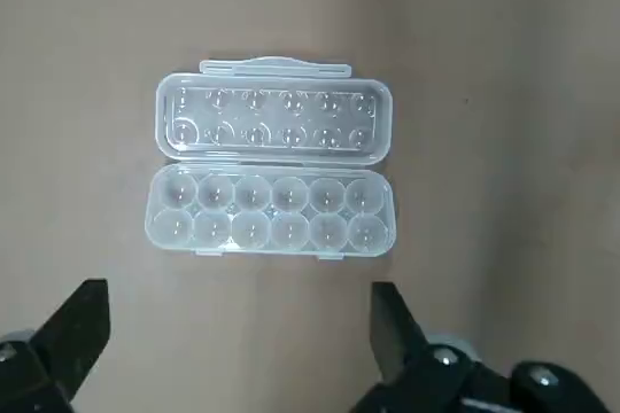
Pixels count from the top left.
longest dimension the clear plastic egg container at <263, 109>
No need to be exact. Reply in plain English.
30 cm end to end.
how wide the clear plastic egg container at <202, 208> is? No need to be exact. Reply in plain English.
11 cm wide.
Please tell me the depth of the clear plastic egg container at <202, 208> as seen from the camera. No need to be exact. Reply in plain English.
Approximately 57 cm.
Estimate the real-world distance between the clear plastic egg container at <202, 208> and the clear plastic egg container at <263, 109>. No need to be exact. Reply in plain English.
Somewhere around 15 cm.
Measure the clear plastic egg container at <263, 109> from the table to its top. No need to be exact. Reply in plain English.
Its top is 2 cm up.
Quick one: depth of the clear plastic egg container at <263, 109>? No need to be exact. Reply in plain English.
It's roughly 59 cm from the lens.
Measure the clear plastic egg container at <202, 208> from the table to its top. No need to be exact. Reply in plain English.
It's 6 cm tall.
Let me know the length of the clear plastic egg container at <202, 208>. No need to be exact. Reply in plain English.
31 cm end to end.
